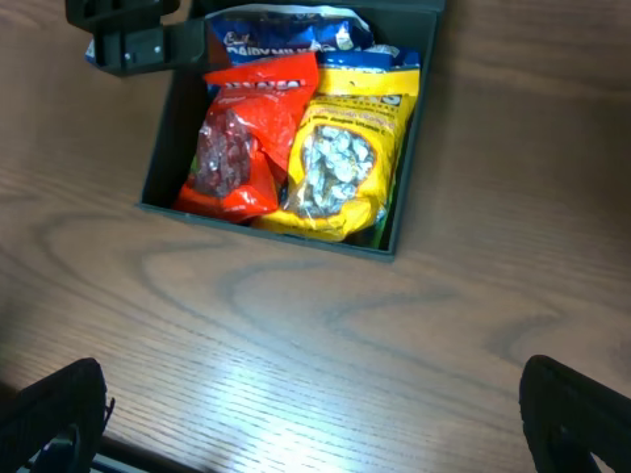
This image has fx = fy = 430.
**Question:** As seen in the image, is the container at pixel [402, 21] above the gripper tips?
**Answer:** Yes.

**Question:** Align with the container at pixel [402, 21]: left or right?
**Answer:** Right.

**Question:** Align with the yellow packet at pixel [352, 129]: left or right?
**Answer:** Right.

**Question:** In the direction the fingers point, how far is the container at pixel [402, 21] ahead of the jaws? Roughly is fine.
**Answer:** About 28 cm.

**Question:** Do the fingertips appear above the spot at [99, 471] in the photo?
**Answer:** Yes.

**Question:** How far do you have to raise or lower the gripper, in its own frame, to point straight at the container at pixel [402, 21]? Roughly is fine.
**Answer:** Up 8 cm.

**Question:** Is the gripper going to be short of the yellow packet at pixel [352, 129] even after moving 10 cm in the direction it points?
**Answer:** Yes.

